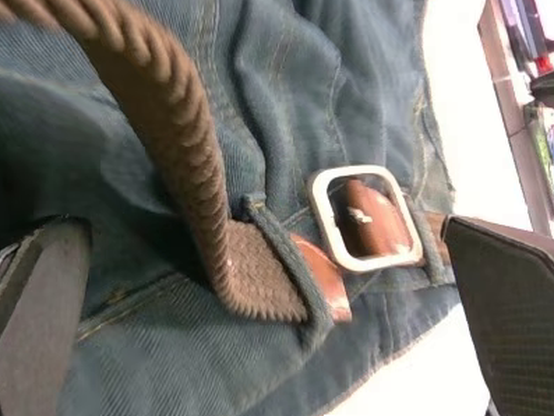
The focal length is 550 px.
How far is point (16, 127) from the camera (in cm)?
10.1
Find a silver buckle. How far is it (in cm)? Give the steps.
Location: (320, 182)
Edges: (344, 166), (383, 268)
Size in the image = sqrt((383 - 344)**2 + (268 - 166)**2) = 109 px
True size ~ 4.2 cm
Depth = focal length * true size / size in the image = 550 * 4.2 / 109 = 21.2 cm
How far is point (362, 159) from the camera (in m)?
0.244
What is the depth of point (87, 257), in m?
0.096
